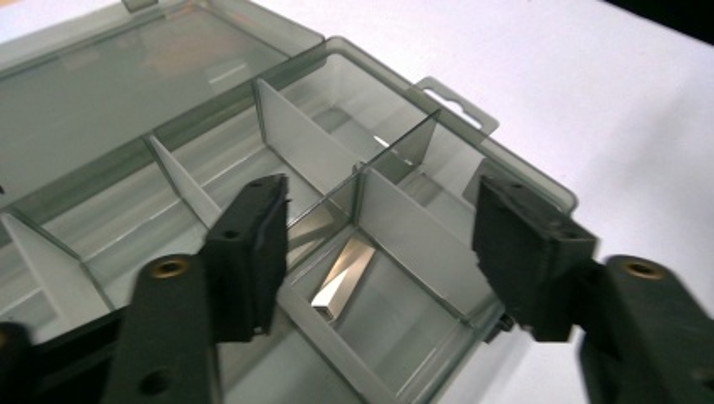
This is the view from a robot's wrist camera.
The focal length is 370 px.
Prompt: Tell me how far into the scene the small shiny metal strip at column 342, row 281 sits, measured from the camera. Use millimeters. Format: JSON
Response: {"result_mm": 149}

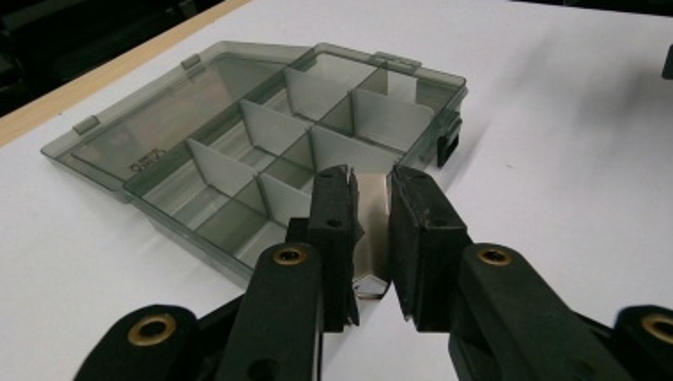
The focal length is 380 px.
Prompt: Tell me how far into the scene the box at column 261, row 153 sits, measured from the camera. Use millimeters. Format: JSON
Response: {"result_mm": 291}

